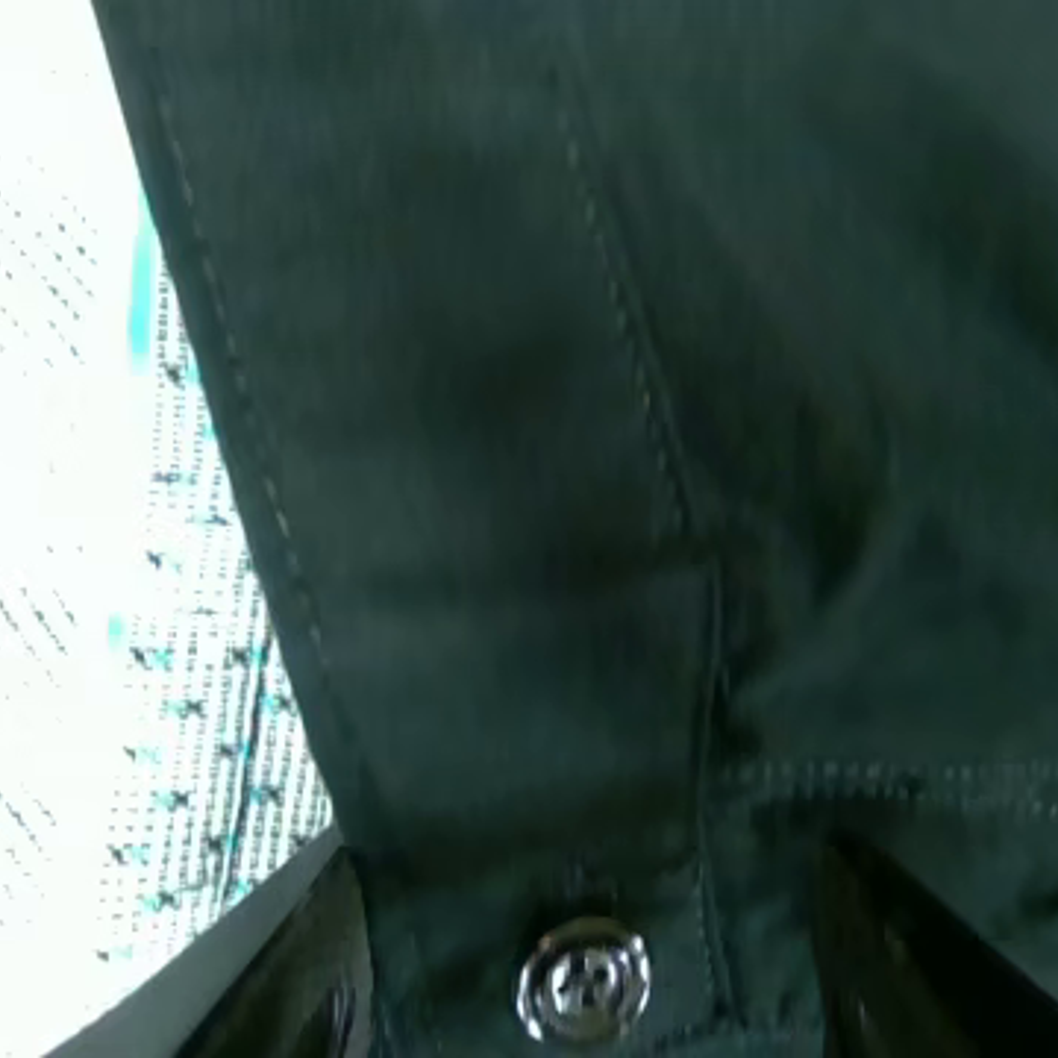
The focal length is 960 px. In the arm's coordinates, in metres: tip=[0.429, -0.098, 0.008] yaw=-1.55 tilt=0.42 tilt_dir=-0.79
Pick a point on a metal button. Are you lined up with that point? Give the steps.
Metal button: at (586, 968)
Where the gripper would land: (562, 814)
Error right in the picture ≈ 0.003 m
Error up in the picture ≈ -0.018 m
Picture right, in the arm's axes = (cos(yaw), sin(yaw)) = (cos(-1.55), sin(-1.55)) = (0.021, -1.000)
Picture up, in the arm's axes = (-sin(yaw), cos(yaw)) = (1.000, 0.021)
Move = error right · picture right + error up · picture up = 0.003 · (0.021, -1.000) + (-0.018) · (1.000, 0.021) = (-0.018, -0.003) m
Goal = tip + move = (0.429, -0.098) + (-0.018, -0.003) = (0.411, -0.101) m
Distance to move = √((-0.018)² + (-0.003)²) = 0.018 m
Lined up (within 0.02 m)? 0.018 < 0.02, so yes
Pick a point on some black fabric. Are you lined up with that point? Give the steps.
Black fabric: at (874, 377)
Where the gripper would land: (562, 814)
Error right in the picture ≈ 0.038 m
Error up in the picture ≈ 0.048 m
Picture right, in the arm's axes = (cos(yaw), sin(yaw)) = (cos(-1.55), sin(-1.55)) = (0.021, -1.000)
Picture up, in the arm's axes = (-sin(yaw), cos(yaw)) = (1.000, 0.021)
Move = error right · picture right + error up · picture up = 0.038 · (0.021, -1.000) + 0.048 · (1.000, 0.021) = (0.049, -0.037) m
Goal = tip + move = (0.429, -0.098) + (0.049, -0.037) = (0.478, -0.135) m
Distance to move = √(0.049² + (-0.037)²) = 0.061 m
Lined up (within 0.02 m)? 0.061 ≥ 0.02, so no
